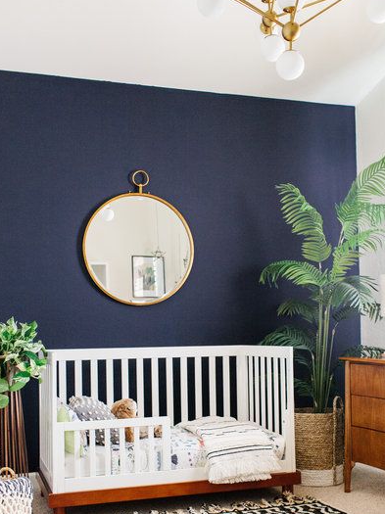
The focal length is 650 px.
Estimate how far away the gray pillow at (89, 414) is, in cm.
340.6
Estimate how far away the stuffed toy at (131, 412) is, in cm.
342.6
